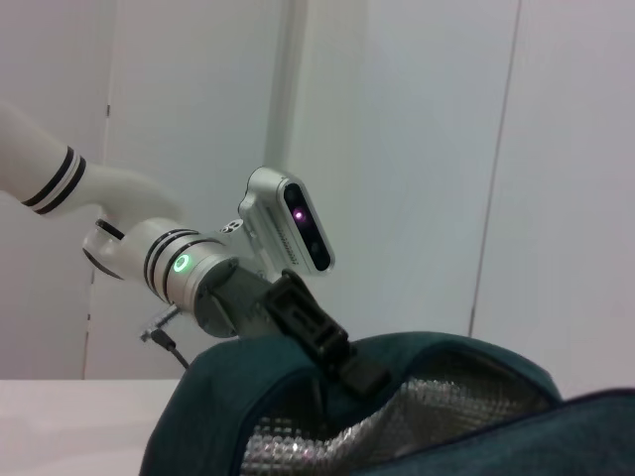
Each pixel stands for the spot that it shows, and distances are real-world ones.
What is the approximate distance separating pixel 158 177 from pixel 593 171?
3.629ft

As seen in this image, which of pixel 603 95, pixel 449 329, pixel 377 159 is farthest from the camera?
pixel 377 159

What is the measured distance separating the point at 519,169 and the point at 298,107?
27.02 inches

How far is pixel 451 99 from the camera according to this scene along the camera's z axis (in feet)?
2.551

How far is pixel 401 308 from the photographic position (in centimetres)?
85.6

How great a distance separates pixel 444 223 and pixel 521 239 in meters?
0.136

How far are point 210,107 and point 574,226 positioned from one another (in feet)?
3.484

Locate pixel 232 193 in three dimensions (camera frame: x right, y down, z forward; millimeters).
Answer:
(-230, -116, 1510)

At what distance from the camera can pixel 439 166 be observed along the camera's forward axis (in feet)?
2.605

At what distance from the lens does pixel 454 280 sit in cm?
74.9

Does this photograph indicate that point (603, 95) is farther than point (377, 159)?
No

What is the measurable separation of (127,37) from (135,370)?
83.2 centimetres

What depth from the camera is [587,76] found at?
59.0 cm

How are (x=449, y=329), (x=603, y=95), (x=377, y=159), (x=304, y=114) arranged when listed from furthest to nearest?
(x=304, y=114) > (x=377, y=159) > (x=449, y=329) > (x=603, y=95)

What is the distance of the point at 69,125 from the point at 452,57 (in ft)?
3.238

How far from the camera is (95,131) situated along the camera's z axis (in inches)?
56.19

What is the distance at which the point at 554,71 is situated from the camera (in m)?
0.629

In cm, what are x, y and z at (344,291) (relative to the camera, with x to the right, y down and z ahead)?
(3.5, 8.7, 101.6)

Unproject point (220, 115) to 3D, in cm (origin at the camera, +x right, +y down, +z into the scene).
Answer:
(-25.3, -30.4, 147.2)

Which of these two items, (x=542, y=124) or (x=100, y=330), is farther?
(x=100, y=330)

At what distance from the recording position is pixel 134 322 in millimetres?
1548

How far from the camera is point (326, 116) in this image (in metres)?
1.130

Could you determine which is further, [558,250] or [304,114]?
[304,114]
